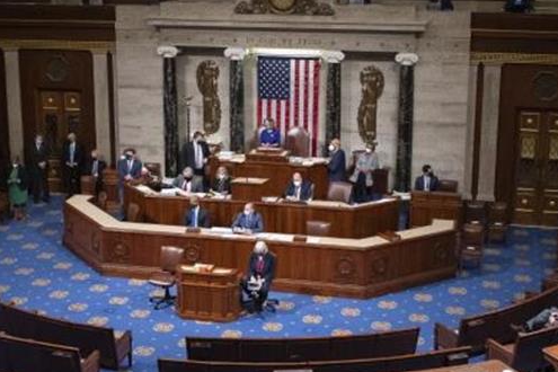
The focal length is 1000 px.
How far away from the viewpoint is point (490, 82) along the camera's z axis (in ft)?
56.4

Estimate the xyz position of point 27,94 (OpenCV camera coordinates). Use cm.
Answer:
(-485, -177, 1929)

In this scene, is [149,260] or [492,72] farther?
[492,72]

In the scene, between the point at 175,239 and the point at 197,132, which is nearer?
the point at 175,239

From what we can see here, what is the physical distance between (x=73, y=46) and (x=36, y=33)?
0.79 metres

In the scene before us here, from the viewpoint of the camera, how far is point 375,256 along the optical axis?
45.0ft

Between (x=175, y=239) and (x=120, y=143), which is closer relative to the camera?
(x=175, y=239)

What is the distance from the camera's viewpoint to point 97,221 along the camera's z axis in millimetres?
14695

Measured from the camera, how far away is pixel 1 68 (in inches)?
759

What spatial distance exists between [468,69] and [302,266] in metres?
5.31

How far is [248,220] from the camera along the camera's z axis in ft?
46.8

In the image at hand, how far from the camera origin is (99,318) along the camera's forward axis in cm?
1282

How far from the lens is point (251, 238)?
45.6 feet

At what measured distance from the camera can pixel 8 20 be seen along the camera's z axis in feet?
62.2

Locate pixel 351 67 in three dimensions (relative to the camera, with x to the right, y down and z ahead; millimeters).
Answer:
(1263, -2086, 17646)

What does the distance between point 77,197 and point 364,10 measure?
578 centimetres

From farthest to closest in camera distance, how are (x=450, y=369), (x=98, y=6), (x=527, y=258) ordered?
(x=98, y=6) → (x=527, y=258) → (x=450, y=369)

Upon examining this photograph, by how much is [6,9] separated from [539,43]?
9.75m

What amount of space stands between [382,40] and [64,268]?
6.65 meters

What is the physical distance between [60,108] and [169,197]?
15.8 feet

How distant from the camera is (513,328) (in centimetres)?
1113

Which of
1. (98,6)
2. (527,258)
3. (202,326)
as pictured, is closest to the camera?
(202,326)

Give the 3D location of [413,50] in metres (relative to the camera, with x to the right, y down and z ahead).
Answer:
(2.29, -2.32, 17.20)
